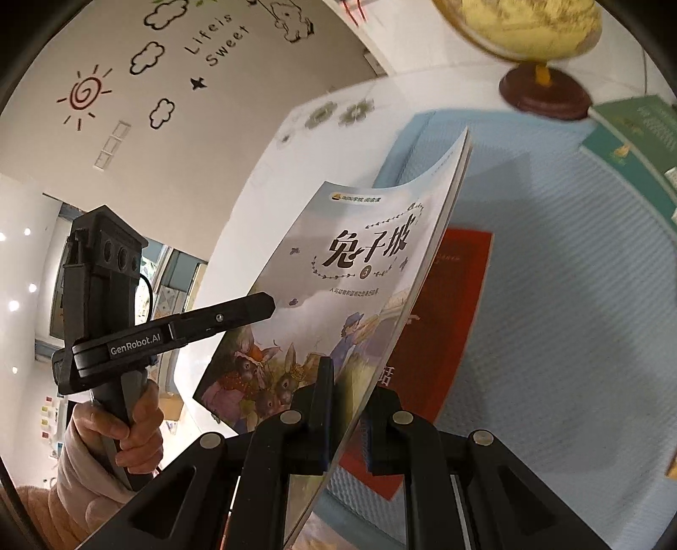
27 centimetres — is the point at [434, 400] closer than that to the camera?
Yes
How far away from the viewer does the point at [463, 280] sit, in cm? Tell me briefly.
The camera is separated from the point at [463, 280] by 19 centimetres.
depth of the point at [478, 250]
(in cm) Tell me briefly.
The distance from the camera to the point at [478, 250] is 19 centimetres.
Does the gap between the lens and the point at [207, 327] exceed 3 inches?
Yes
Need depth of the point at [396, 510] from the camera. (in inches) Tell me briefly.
Looking through the camera, the point at [396, 510] is about 6 inches away.
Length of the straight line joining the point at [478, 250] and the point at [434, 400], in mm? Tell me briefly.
Between the point at [478, 250] and the point at [434, 400], the distance is 123 millimetres.
